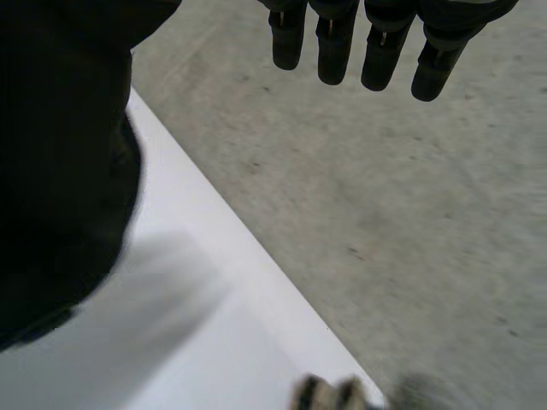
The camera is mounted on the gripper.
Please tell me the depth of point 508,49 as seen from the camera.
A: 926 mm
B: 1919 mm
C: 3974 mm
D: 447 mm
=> D
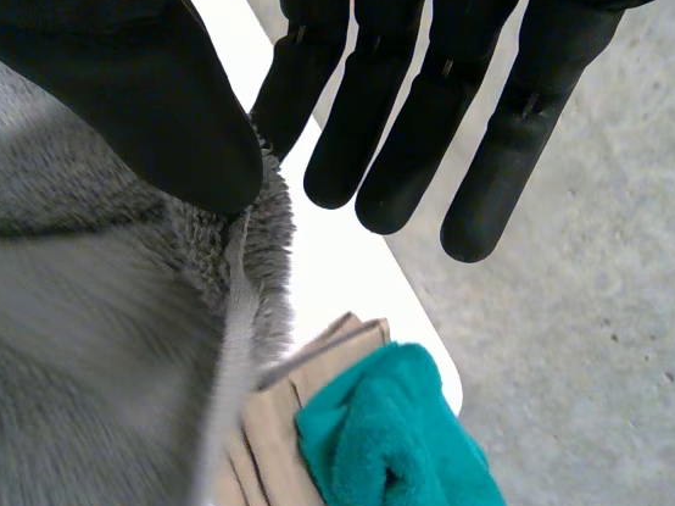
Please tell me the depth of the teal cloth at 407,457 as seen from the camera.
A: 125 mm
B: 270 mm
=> B
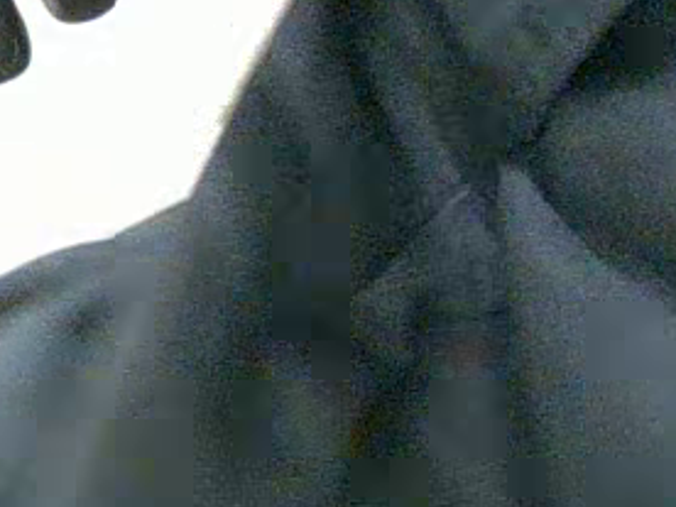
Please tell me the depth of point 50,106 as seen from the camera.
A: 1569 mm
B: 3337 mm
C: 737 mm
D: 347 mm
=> C
